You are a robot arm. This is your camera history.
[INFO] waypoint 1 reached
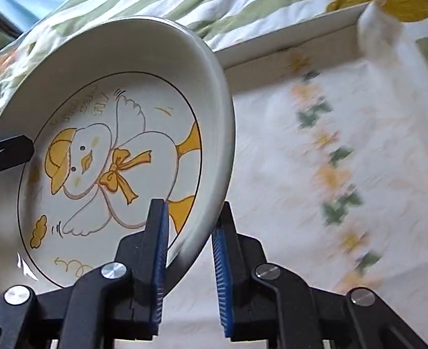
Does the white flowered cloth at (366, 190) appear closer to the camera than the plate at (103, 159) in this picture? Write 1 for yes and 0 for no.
0

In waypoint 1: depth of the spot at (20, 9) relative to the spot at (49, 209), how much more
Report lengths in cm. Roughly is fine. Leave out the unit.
107

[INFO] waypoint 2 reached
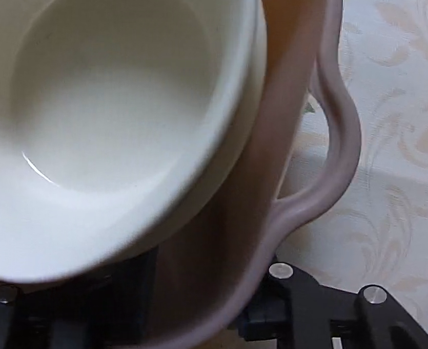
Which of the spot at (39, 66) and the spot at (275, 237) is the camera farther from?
spot at (39, 66)

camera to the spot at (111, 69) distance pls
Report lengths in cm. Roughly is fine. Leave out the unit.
10

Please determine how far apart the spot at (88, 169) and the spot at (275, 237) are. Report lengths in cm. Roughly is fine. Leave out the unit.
7

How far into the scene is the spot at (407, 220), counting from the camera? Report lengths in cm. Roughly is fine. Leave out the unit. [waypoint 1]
22

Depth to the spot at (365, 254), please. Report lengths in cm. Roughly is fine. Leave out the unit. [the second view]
12

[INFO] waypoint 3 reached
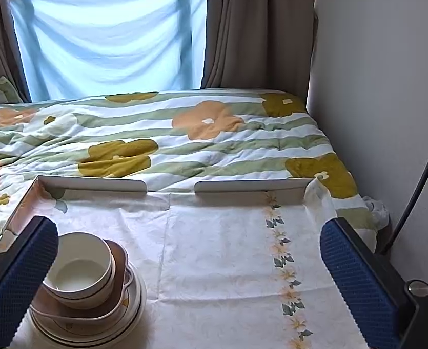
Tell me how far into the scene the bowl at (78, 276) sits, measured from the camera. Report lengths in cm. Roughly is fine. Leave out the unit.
42

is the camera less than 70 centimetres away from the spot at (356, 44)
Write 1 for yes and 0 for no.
0

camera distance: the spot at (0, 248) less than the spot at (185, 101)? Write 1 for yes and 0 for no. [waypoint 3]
1

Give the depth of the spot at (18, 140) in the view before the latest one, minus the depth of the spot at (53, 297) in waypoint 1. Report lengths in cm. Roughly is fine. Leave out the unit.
3

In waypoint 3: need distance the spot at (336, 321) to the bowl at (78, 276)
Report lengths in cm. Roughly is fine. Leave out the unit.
39

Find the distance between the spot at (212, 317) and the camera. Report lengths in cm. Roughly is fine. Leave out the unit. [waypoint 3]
44

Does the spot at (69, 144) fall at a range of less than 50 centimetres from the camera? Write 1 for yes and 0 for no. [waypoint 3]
0

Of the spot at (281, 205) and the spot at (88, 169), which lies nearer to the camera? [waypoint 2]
spot at (281, 205)

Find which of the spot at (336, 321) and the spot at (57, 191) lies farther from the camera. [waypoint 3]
spot at (57, 191)

